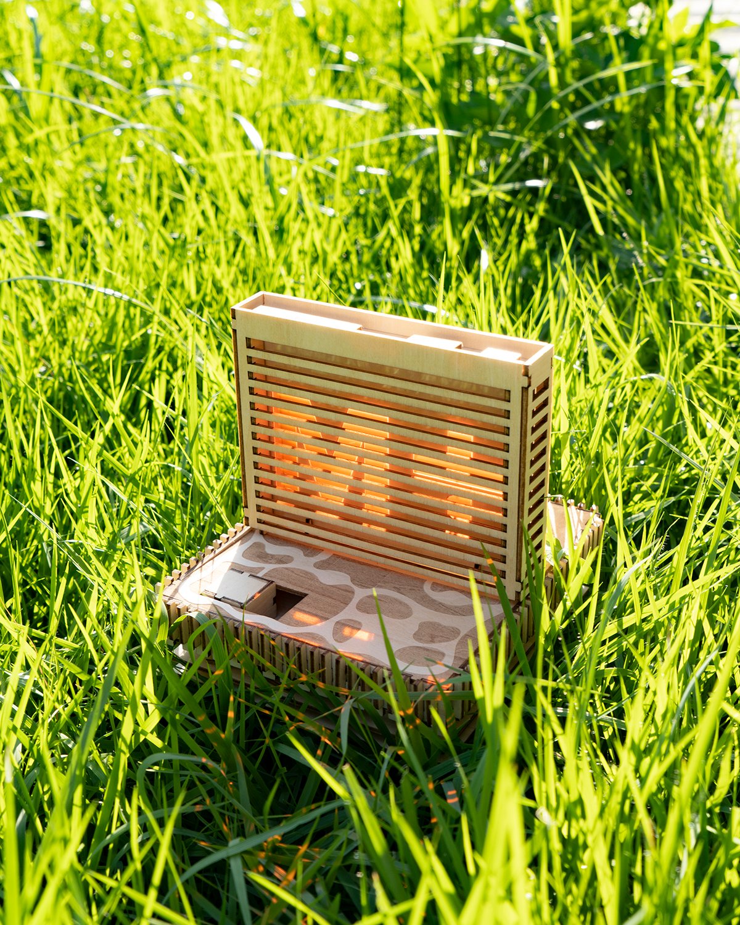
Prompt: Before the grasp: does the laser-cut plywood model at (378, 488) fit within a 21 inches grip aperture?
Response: yes

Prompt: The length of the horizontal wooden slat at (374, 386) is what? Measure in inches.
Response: approx. 7.0 inches

